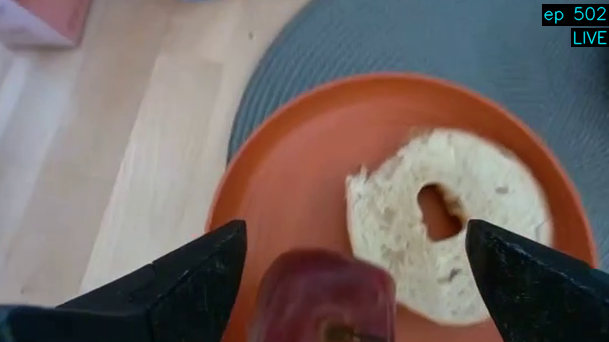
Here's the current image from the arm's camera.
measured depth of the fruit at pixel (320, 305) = 12.9 cm
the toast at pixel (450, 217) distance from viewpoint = 19.5 cm
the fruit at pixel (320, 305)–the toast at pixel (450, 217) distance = 10.3 cm
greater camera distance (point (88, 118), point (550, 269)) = point (88, 118)
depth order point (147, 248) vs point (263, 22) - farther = point (263, 22)
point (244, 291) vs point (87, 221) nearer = point (244, 291)
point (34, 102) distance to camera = 24.0 cm
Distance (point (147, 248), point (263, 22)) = 16.9 cm
